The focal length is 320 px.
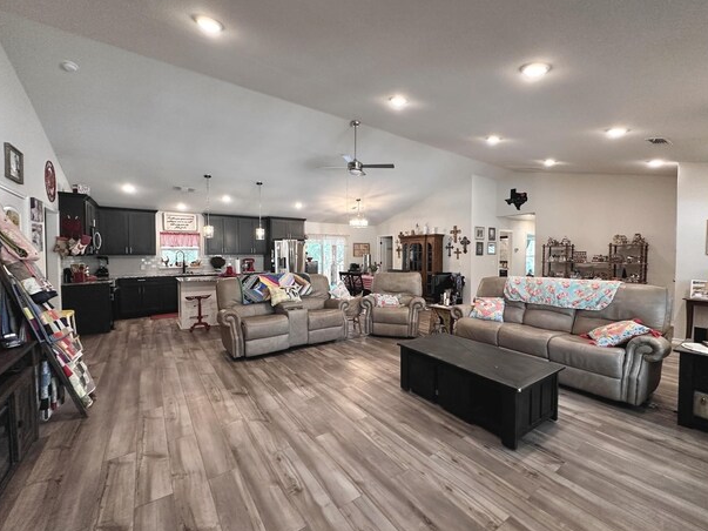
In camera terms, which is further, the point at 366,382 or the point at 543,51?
the point at 366,382

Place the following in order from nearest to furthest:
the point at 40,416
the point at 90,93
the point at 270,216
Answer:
the point at 40,416, the point at 90,93, the point at 270,216

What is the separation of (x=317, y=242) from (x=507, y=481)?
338 inches

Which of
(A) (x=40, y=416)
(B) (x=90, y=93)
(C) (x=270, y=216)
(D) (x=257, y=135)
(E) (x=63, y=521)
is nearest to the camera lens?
(E) (x=63, y=521)

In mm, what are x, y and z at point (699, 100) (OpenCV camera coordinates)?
(2713, -1295, 2393)

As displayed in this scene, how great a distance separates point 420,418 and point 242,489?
138cm

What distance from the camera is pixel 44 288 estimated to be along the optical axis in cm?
252

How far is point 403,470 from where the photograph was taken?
6.38 ft

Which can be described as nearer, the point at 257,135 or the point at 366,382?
the point at 366,382

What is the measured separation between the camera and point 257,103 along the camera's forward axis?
13.6 feet

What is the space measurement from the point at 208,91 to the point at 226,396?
341 cm

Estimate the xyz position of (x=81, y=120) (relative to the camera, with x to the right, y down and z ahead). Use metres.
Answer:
(-3.44, -1.84, 4.10)

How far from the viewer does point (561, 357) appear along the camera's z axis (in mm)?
3018

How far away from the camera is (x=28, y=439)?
7.14ft

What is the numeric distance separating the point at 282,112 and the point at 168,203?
4122 millimetres

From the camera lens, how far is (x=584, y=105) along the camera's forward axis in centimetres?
276

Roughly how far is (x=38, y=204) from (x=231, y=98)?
2.52 meters

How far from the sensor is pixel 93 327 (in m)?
5.28

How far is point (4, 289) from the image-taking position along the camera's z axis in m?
2.18

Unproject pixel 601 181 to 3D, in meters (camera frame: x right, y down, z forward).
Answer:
(5.04, -1.71, 6.27)

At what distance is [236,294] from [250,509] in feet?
10.4

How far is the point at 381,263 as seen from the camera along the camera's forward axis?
420 inches

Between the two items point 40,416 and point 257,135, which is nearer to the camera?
point 40,416
